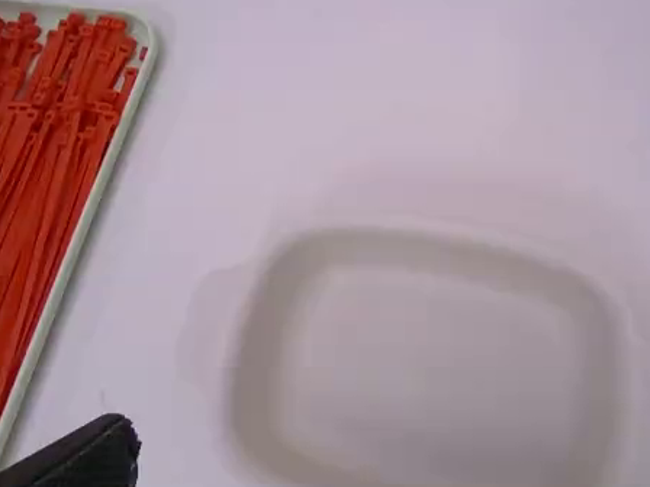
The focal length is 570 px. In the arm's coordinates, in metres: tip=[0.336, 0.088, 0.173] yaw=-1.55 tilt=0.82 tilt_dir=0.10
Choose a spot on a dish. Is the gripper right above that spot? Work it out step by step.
Dish: pixel (425, 367)
Where the gripper would land: (444, 451)
Error right in the picture ≈ -0.009 m
Error up in the picture ≈ 0.042 m
Picture right, in the arm's axes = (cos(yaw), sin(yaw)) = (cos(-1.55), sin(-1.55)) = (0.021, -1.000)
Picture up, in the arm's axes = (-sin(yaw), cos(yaw)) = (1.000, 0.021)
Move = error right × picture right + error up × picture up = -0.009 × (0.021, -1.000) + 0.042 × (1.000, 0.021) = (0.042, 0.010) m
New position = tip + move = (0.336, 0.088) + (0.042, 0.010) = (0.378, 0.098) m
Distance to move = √(0.042² + 0.010²) = 0.043 m
Lined up (within 0.02 m)? 0.043 ≥ 0.02, so no
